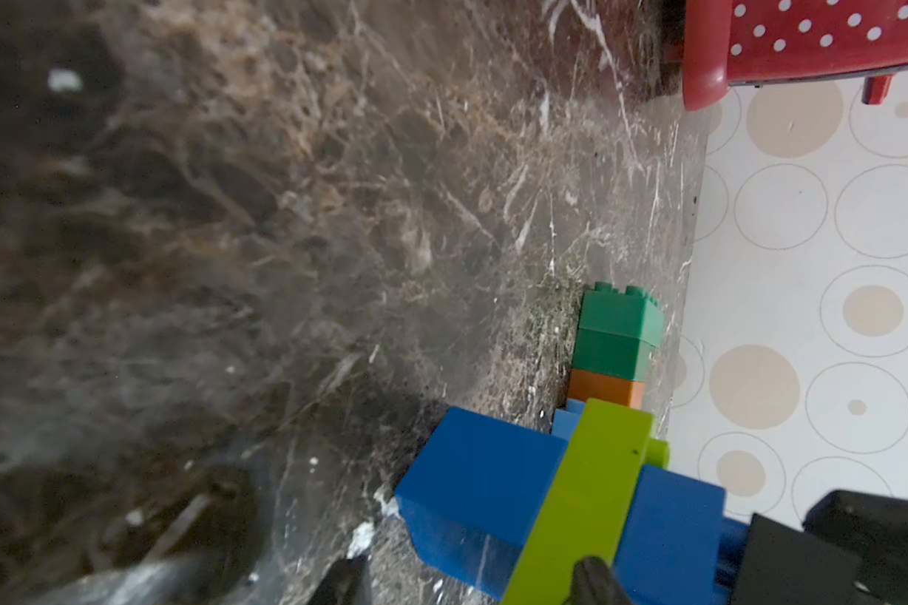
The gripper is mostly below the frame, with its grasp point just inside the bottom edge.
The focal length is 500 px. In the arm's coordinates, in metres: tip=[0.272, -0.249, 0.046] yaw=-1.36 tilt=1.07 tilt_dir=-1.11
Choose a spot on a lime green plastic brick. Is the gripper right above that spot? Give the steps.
Lime green plastic brick: pixel (579, 525)
Spot straight below the gripper: (327, 519)
Offset right in the image: about 0.030 m
Offset up in the image: about -0.003 m
Image right, in the arm's axes = (cos(yaw), sin(yaw)) = (cos(-1.36), sin(-1.36)) = (0.209, -0.978)
Image up, in the arm's axes = (-sin(yaw), cos(yaw)) = (0.978, 0.209)
Move = offset right * image right + offset up * image up = 0.030 * (0.209, -0.978) + (-0.003) * (0.978, 0.209) = (0.003, -0.030) m
Target = tip + move = (0.272, -0.249) + (0.003, -0.030) = (0.275, -0.279) m
Distance to move = sqrt(0.003^2 + (-0.030)^2) = 0.030 m
Lined up (within 0.02 m)? 0.030 >= 0.02, so no
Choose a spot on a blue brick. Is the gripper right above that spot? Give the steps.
Blue brick: pixel (470, 494)
Spot straight below the gripper: (327, 519)
Offset right in the image: about 0.029 m
Offset up in the image: about -0.004 m
Image right, in the arm's axes = (cos(yaw), sin(yaw)) = (cos(-1.36), sin(-1.36)) = (0.209, -0.978)
Image up, in the arm's axes = (-sin(yaw), cos(yaw)) = (0.978, 0.209)
Move = offset right * image right + offset up * image up = 0.029 * (0.209, -0.978) + (-0.004) * (0.978, 0.209) = (0.002, -0.029) m
Target = tip + move = (0.272, -0.249) + (0.002, -0.029) = (0.274, -0.278) m
Distance to move = sqrt(0.002^2 + (-0.029)^2) = 0.029 m
Lined up (within 0.02 m)? 0.029 >= 0.02, so no
